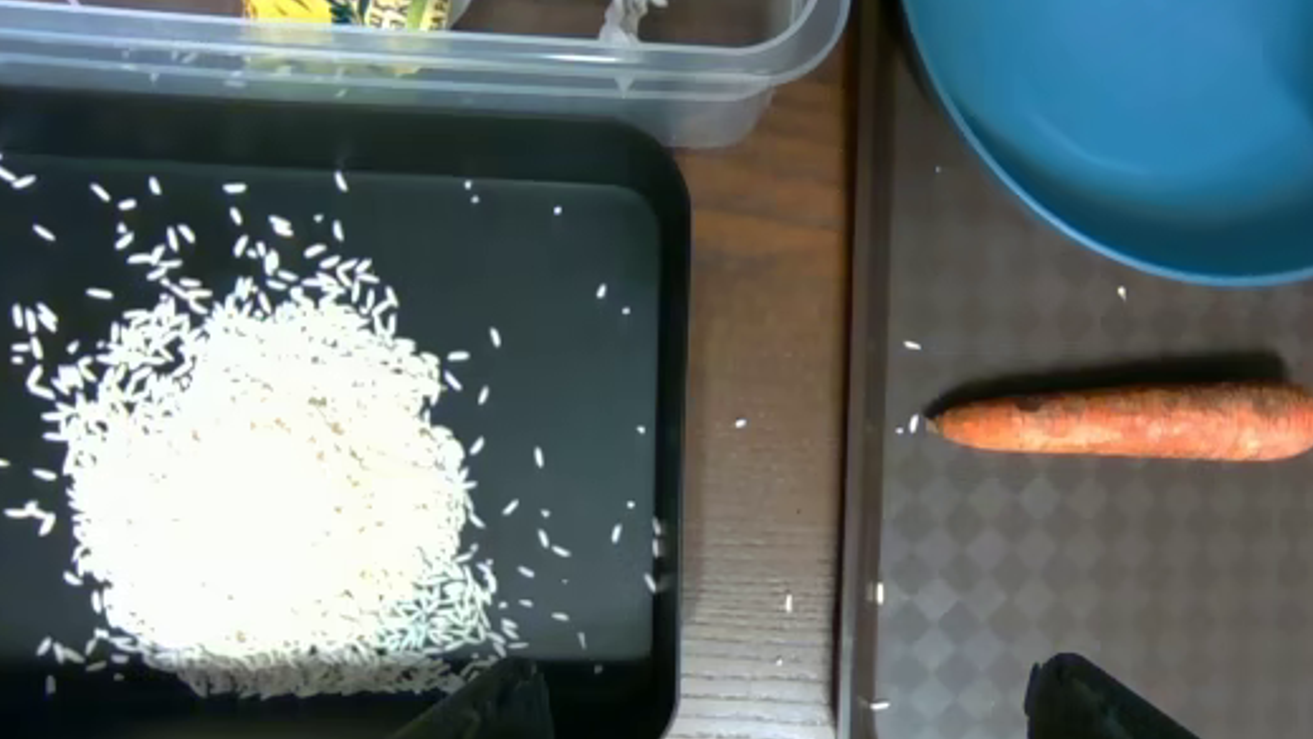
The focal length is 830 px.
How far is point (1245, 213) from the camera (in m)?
0.274
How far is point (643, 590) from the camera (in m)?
0.272
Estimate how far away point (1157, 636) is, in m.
0.291
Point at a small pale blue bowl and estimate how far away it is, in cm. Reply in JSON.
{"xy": [1172, 87], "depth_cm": 28.0}
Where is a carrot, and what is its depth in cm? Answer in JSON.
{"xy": [1228, 421], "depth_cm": 26.2}
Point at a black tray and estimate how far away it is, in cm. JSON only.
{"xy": [578, 226], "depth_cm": 26.3}
